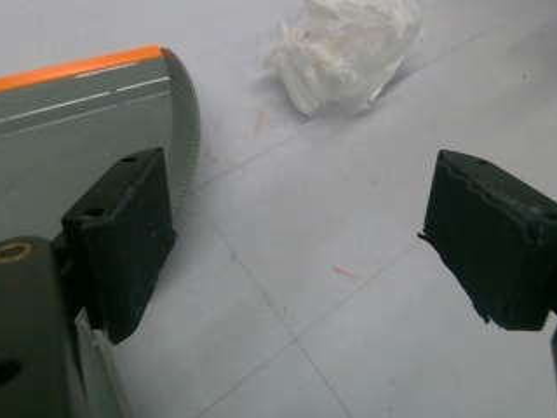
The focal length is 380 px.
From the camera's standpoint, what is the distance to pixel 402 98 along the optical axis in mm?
249

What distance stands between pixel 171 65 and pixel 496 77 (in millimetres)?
228

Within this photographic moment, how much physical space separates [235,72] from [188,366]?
0.174 meters

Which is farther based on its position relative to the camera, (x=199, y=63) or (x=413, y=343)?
(x=199, y=63)

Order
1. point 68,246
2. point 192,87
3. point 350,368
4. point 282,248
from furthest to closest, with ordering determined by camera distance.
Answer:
point 192,87, point 282,248, point 350,368, point 68,246

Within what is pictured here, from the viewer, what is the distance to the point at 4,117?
20.0 cm

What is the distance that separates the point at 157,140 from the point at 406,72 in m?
0.174

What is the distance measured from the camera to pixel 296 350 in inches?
6.66

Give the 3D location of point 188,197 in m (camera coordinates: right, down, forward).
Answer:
(-0.047, -0.006, 0.195)

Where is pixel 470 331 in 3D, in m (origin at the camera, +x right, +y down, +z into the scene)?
(0.094, 0.060, 0.185)

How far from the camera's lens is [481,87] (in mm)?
265

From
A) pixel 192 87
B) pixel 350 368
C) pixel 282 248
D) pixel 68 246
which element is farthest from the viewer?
pixel 192 87

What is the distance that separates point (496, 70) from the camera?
0.905ft

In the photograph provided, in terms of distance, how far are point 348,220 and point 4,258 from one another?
6.30 inches

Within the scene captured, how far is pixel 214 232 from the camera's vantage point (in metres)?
0.189

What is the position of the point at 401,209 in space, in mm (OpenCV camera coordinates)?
(68, 1, 210)

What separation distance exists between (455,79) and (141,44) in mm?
214

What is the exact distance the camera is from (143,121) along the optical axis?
21.2 centimetres

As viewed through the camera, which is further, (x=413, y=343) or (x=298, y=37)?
(x=298, y=37)

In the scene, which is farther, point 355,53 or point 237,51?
point 237,51

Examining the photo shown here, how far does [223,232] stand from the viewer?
0.622 feet

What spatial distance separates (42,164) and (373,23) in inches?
7.67

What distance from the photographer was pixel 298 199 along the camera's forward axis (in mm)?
204
